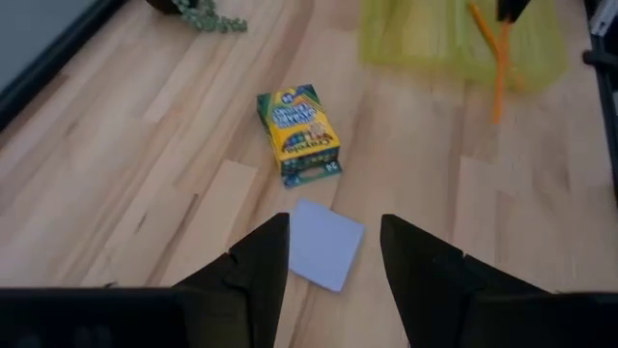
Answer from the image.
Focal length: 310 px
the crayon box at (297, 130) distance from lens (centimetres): 36.5
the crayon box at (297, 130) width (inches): 2.9
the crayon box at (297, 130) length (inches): 4.7
